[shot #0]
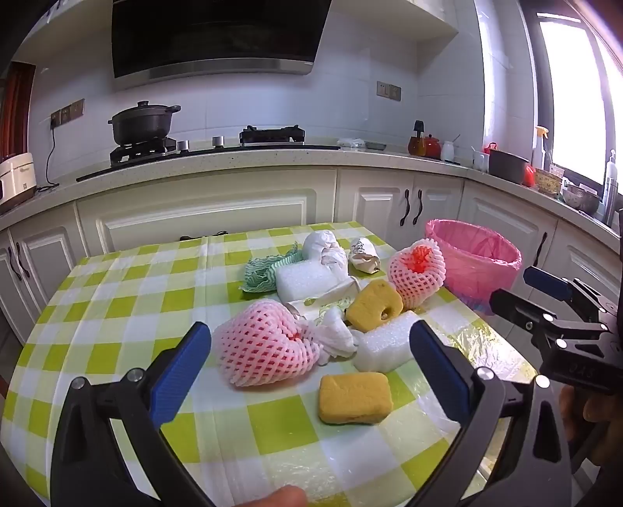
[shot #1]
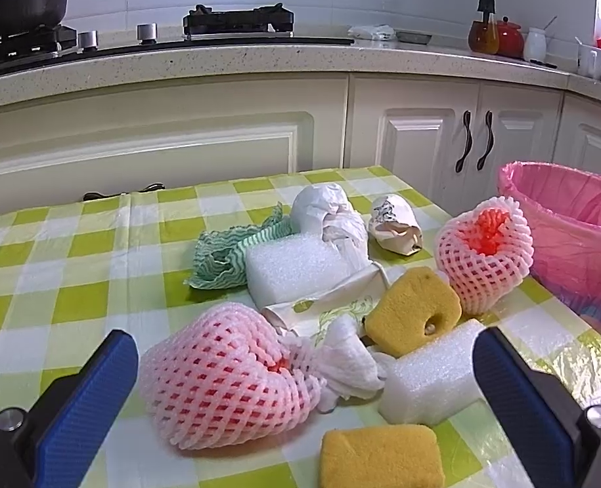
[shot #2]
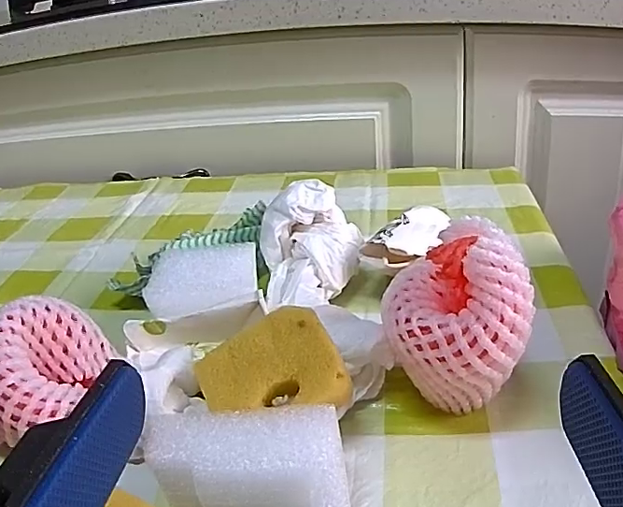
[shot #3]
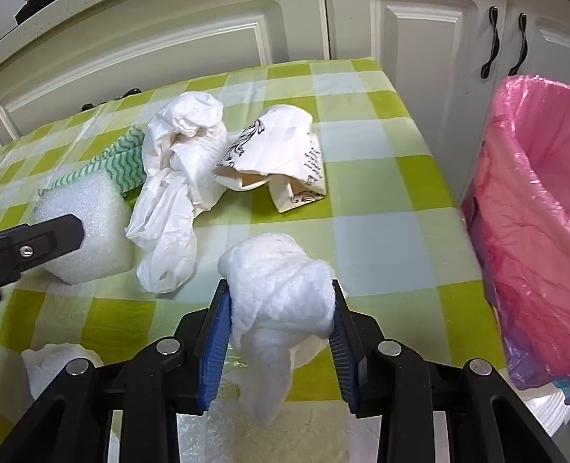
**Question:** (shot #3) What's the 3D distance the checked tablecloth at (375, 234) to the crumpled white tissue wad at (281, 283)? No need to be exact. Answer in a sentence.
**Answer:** The real-world distance between the checked tablecloth at (375, 234) and the crumpled white tissue wad at (281, 283) is approximately 10cm.

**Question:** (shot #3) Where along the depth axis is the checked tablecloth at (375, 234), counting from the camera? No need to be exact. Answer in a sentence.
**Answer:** The camera sees the checked tablecloth at (375, 234) at a depth of 19cm.

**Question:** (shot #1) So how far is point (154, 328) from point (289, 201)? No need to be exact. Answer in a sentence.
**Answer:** distance from point (154, 328) to point (289, 201) is roughly 28cm

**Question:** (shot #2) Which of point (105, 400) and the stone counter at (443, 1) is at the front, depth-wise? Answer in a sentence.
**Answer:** In the comparison between point (105, 400) and the stone counter at (443, 1), the closer to the camera is point (105, 400).

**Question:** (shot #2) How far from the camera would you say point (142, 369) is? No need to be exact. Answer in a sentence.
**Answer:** Point (142, 369) is at a depth of 31cm.

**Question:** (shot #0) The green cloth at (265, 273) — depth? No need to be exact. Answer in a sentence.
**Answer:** Looking through the camera, the green cloth at (265, 273) is about 36cm away.

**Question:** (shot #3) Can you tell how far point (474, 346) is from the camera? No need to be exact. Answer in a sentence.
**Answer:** Along the camera's viewing axis, point (474, 346) is 14cm out.

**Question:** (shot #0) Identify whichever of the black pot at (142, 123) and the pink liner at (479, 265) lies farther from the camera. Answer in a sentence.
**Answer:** Between the black pot at (142, 123) and the pink liner at (479, 265), the object deeper in the scene is the black pot.

